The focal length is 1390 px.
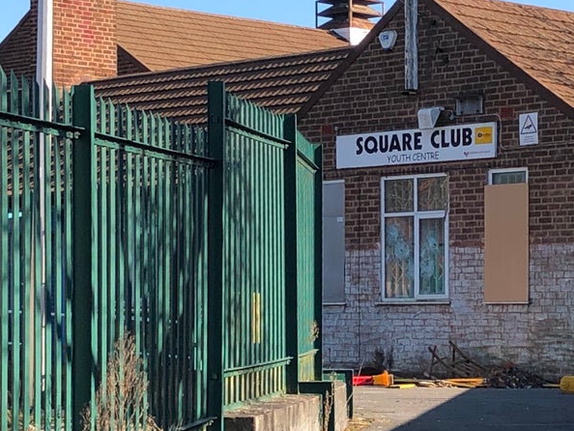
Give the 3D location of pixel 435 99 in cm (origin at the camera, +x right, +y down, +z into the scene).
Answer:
(218, -171, 2049)

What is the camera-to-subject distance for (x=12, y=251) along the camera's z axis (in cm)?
659

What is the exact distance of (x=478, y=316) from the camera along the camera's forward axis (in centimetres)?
1985

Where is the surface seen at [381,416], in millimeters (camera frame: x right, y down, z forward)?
(984, 2104, 14551)

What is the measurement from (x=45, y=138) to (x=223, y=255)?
2.79 meters

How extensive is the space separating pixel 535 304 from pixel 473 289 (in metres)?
1.05

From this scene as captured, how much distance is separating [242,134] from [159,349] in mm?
2375

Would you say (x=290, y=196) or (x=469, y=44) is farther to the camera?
(x=469, y=44)

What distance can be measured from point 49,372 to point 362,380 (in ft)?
43.1

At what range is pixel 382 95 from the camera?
69.3 ft

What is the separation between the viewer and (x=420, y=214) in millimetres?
20664

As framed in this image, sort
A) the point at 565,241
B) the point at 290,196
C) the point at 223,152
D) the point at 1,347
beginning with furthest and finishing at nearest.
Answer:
the point at 565,241 → the point at 290,196 → the point at 223,152 → the point at 1,347

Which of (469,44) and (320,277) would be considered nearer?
(320,277)

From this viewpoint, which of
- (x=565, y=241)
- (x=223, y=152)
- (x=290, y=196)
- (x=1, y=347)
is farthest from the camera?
(x=565, y=241)

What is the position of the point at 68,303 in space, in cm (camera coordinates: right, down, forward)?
(-113, 46, 733)

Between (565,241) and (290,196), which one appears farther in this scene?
(565,241)

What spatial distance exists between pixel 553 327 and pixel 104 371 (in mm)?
12416

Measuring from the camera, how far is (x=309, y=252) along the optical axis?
12830mm

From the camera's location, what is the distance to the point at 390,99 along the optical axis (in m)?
21.0

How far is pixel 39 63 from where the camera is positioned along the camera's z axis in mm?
19186

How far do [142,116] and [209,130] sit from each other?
1.28 metres

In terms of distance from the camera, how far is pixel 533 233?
19.3 meters

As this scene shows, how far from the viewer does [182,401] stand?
29.3 feet
